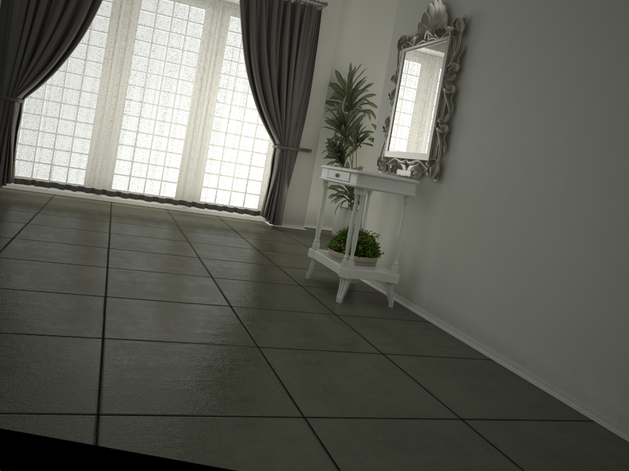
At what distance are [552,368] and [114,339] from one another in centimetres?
182

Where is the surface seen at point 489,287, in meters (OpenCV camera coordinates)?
(0.90, 0.27, 2.95)

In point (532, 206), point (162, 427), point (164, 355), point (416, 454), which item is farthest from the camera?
point (532, 206)

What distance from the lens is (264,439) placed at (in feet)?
5.44

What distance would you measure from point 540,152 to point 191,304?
186 centimetres

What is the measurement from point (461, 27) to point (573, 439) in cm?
233

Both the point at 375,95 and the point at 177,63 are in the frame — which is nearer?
the point at 177,63

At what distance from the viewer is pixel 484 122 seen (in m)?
3.11

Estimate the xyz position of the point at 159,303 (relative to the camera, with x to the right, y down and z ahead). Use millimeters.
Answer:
(-753, 327, 2792)

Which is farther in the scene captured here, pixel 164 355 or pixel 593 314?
pixel 593 314

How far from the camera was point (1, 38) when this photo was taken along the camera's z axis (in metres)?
5.35

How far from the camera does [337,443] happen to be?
171 centimetres

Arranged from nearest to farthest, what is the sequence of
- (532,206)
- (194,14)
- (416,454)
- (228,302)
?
(416,454) → (532,206) → (228,302) → (194,14)

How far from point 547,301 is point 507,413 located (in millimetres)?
628

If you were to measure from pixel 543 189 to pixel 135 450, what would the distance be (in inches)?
81.2

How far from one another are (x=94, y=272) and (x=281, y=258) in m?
1.77

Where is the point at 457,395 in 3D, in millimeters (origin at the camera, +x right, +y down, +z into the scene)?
(555, 617, 2269)

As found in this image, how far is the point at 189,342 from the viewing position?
232 cm

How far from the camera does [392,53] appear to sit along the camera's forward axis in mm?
4270

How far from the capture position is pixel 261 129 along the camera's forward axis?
6437 mm

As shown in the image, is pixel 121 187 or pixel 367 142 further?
pixel 367 142

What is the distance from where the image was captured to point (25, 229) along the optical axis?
4.00 m

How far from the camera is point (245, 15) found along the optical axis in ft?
19.7
